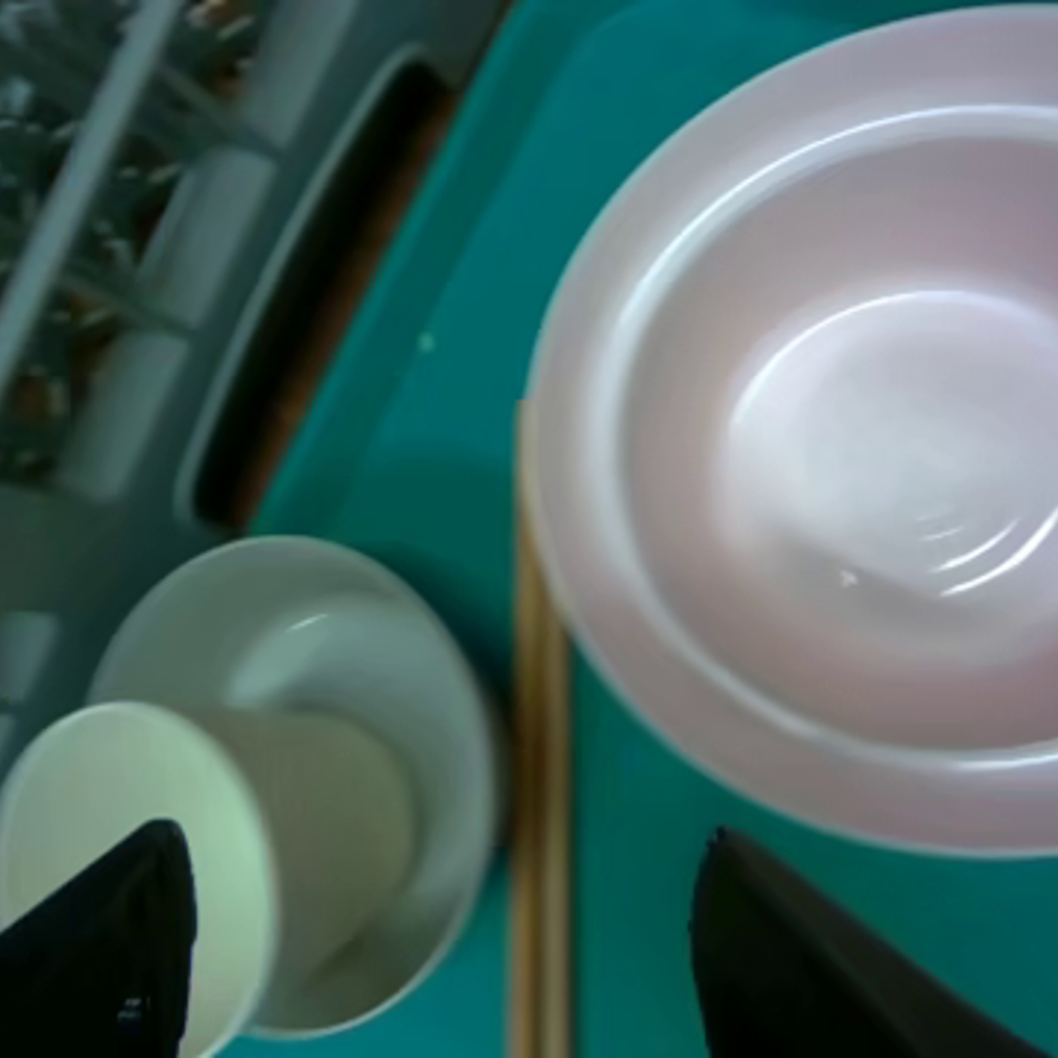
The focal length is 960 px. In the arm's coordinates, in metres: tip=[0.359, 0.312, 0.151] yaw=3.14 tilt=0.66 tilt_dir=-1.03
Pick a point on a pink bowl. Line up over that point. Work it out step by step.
Pink bowl: at (950, 442)
Spot straight below the gripper: (662, 743)
Error right in the image ≈ 0.066 m
Error up in the image ≈ 0.070 m
Image right, in the arm's axes = (cos(yaw), sin(yaw)) = (cos(3.14), sin(3.14)) = (-1.000, 0.002)
Image up, in the arm's axes = (-sin(yaw), cos(yaw)) = (-0.002, -1.000)
Move = error right * image right + error up * image up = 0.066 * (-1.000, 0.002) + 0.070 * (-0.002, -1.000) = (-0.066, -0.070) m
New position = tip + move = (0.359, 0.312) + (-0.066, -0.070) = (0.293, 0.242) m
Length of the move = sqrt((-0.066)^2 + (-0.070)^2) = 0.096 m
Lined up already (within 0.02 m)? 0.096 >= 0.02, so no
